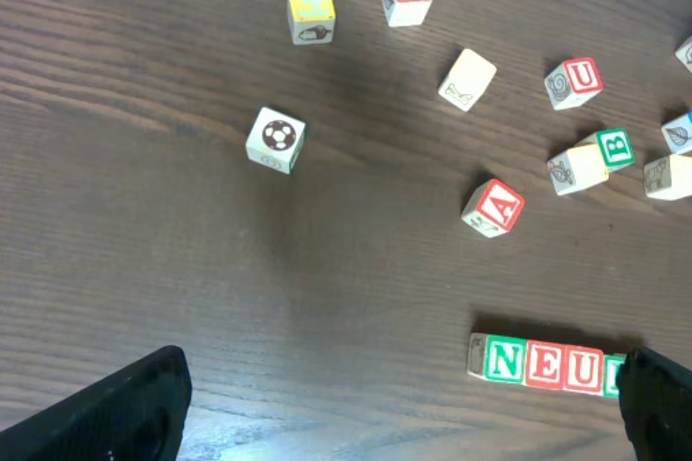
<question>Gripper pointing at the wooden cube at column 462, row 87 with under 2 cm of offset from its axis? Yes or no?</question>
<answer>No</answer>
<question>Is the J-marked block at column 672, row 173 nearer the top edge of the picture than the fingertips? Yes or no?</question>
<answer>Yes</answer>
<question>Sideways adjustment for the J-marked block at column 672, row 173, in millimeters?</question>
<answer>223 mm to the right</answer>
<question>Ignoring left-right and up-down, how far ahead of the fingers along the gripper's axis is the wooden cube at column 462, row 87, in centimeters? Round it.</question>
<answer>28 cm</answer>
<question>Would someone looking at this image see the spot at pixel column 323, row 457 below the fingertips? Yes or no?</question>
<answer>Yes</answer>
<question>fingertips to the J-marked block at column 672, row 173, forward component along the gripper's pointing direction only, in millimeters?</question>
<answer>269 mm</answer>
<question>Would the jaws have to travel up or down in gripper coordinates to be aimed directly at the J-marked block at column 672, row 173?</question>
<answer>Down</answer>
